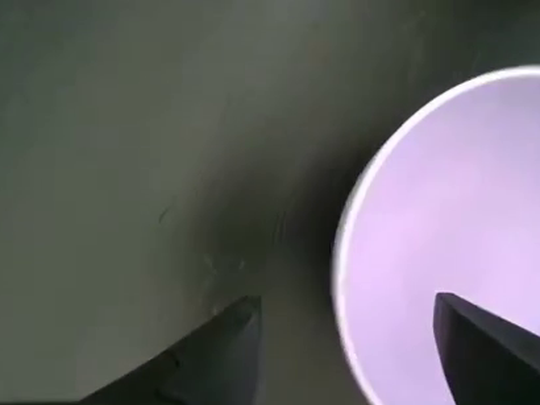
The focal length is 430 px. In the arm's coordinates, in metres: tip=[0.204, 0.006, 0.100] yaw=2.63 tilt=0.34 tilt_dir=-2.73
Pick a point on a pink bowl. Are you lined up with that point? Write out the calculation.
Pink bowl: at (526, 205)
Where the gripper would land: (286, 263)
Offset right in the image ≈ 0.118 m
Offset up in the image ≈ 0.029 m
Image right, in the arm's axes = (cos(yaw), sin(yaw)) = (cos(2.63), sin(2.63)) = (-0.872, 0.490)
Image up, in the arm's axes = (-sin(yaw), cos(yaw)) = (-0.490, -0.872)
Move = offset right × image right + offset up × image up = 0.118 × (-0.872, 0.490) + 0.029 × (-0.490, -0.872) = (-0.117, 0.033) m
Goal = tip + move = (0.204, 0.006) + (-0.117, 0.033) = (0.087, 0.039) m
Length of the move = √((-0.117)² + 0.033²) = 0.122 m
Lined up (within 0.02 m)? 0.122 ≥ 0.02, so no
